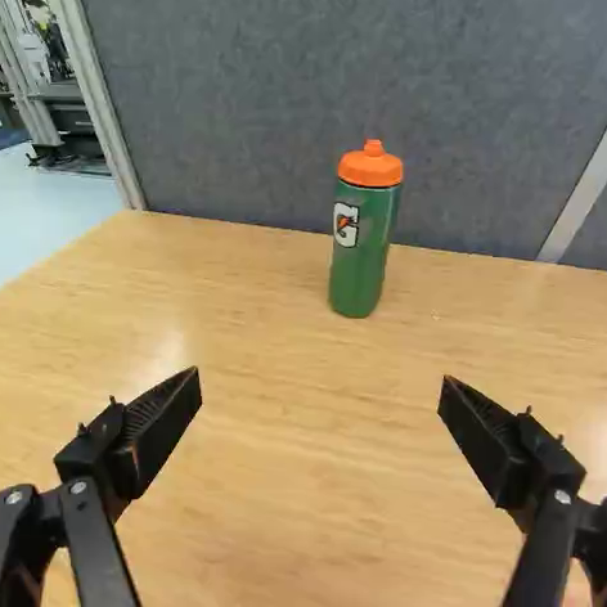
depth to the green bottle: 313 mm.
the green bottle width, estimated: 68 mm.
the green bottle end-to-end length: 217 mm.
